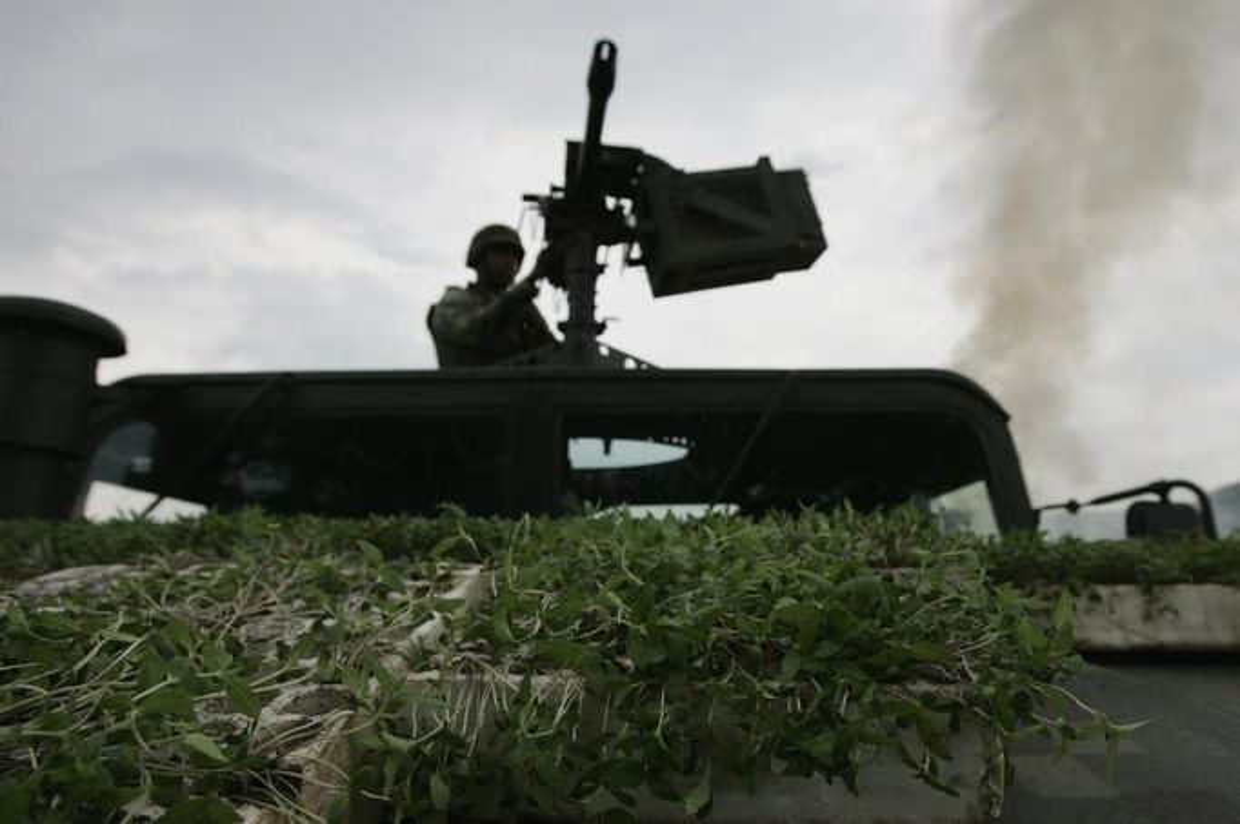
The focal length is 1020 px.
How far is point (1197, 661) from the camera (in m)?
1.464
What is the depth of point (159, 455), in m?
1.775
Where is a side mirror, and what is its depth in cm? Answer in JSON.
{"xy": [1155, 510], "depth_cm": 165.5}
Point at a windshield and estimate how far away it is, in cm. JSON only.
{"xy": [548, 468], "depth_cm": 172.1}
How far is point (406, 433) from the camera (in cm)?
174.9
